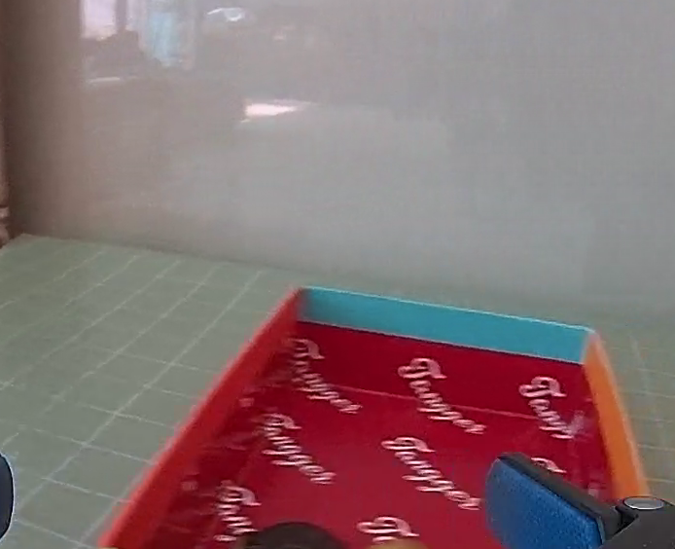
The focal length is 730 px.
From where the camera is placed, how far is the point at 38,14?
0.644 m

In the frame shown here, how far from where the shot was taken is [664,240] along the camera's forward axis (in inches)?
22.29

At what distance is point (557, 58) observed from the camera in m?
0.551

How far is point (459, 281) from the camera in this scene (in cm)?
61.8

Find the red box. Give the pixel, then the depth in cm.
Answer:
[406, 401], 40.3 cm

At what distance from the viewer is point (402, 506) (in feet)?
1.025

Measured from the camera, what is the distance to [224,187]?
647 millimetres

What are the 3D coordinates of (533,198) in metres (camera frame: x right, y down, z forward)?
(0.163, -0.063, 0.586)

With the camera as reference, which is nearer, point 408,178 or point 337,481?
point 337,481

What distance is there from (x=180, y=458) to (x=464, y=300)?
40.9 cm

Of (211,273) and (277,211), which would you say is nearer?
(211,273)

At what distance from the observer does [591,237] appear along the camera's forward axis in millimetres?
581

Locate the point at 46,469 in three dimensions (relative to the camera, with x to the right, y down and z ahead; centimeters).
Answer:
(-13.4, 9.1, 31.0)

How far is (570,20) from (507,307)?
23.5 centimetres

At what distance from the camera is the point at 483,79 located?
57.0 centimetres

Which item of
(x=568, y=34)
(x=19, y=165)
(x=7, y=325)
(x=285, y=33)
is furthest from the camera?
(x=19, y=165)

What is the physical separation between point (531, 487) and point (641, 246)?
507 millimetres

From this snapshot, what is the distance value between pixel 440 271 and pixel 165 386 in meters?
0.295
